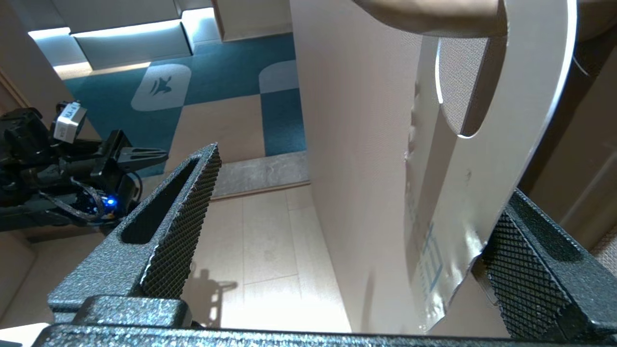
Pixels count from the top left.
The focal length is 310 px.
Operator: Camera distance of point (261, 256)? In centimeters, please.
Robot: Somewhere near 119.7 centimeters.
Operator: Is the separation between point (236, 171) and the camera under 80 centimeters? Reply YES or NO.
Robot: NO
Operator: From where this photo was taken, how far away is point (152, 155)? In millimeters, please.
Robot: Point (152, 155) sits about 513 millimeters away.
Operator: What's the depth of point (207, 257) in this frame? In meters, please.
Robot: Approximately 1.239 meters.
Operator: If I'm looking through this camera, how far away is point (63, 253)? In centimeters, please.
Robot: Maybe 132.6 centimeters.
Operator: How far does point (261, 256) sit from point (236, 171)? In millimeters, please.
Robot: Just about 490 millimeters.
